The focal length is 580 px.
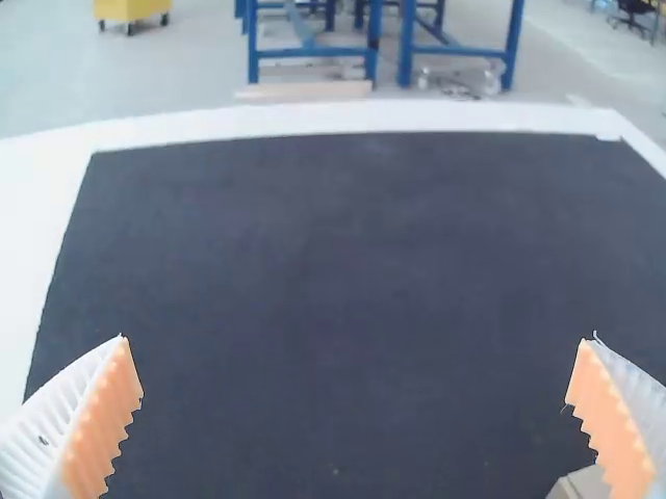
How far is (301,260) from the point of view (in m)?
0.647

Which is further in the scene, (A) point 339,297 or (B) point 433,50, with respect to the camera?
(B) point 433,50

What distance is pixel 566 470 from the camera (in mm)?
439

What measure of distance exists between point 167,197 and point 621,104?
11.072ft

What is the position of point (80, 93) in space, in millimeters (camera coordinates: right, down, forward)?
(-1643, -986, 2883)

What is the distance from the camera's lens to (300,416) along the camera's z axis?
1.562 ft

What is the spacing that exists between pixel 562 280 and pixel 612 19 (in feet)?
21.644

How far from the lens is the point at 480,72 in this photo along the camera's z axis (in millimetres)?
3281

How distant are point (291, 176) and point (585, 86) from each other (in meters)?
3.281

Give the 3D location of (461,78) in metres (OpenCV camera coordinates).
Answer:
(0.592, -1.047, 3.131)

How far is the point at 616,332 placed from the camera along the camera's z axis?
0.586m

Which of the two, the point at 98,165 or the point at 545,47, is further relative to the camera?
the point at 545,47

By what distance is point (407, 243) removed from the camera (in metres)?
0.688

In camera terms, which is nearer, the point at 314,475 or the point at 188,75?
the point at 314,475

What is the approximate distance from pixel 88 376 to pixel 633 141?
1154mm

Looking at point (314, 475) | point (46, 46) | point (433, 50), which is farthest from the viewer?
point (46, 46)

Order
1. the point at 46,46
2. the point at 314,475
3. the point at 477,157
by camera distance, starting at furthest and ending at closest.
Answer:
the point at 46,46, the point at 477,157, the point at 314,475

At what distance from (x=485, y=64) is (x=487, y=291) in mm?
3080

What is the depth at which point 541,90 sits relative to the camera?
3.228 m

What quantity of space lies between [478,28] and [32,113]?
3218 millimetres

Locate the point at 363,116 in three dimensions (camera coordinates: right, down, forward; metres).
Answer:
(0.008, -0.249, 0.978)

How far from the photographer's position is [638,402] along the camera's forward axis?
9.8cm

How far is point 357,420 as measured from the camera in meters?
0.477
